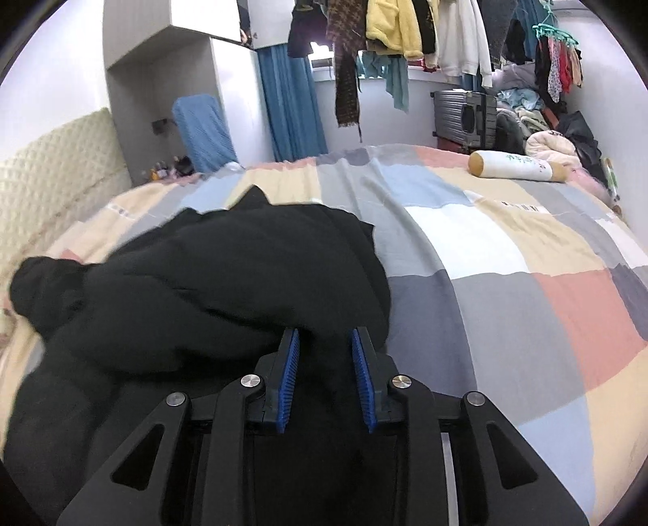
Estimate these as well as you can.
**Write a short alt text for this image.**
Gripper over black fabric on a checked bedspread

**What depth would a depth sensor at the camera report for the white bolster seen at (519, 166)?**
about 45.9 centimeters

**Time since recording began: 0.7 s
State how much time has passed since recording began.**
0.7 s

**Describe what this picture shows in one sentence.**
A black two-fingered gripper reaches toward a bulky black garment or piece of fabric on a bed with a colorful checked cover, with clothes hanging and piled in the background.

